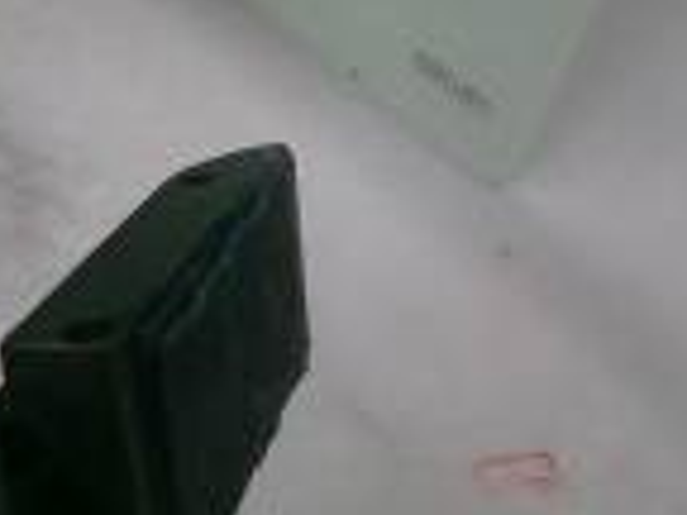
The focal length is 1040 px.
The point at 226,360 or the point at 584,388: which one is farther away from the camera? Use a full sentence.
Between the point at 226,360 and the point at 584,388, the object deeper in the scene is the point at 584,388.

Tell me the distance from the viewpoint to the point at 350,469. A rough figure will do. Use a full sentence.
The z-distance from the camera to the point at 350,469 is 7 in.

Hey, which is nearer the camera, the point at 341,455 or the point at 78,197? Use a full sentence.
Between the point at 341,455 and the point at 78,197, the one closer to the camera is the point at 341,455.

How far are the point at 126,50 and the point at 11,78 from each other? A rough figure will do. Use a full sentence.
The distance from the point at 126,50 to the point at 11,78 is 1 in.

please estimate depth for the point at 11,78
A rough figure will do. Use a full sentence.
Measured from the camera, the point at 11,78 is 9 in away.

